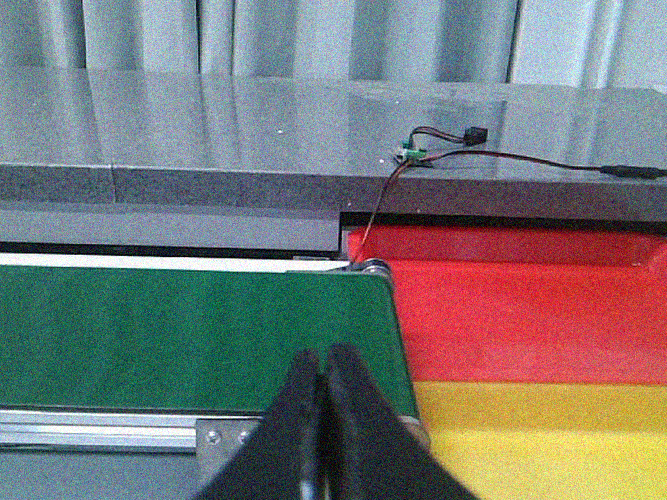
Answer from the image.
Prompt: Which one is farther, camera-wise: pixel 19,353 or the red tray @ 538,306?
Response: the red tray @ 538,306

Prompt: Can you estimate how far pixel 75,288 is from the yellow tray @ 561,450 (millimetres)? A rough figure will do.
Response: 327 mm

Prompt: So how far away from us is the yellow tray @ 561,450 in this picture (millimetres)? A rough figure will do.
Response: 370 mm

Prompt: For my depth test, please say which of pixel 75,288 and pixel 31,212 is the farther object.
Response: pixel 31,212

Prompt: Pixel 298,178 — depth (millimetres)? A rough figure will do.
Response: 560 mm

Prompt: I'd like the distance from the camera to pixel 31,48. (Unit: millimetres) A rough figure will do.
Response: 1106 mm

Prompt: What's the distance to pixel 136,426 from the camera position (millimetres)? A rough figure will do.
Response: 291 mm

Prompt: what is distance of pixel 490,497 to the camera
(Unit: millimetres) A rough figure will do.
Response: 335 mm

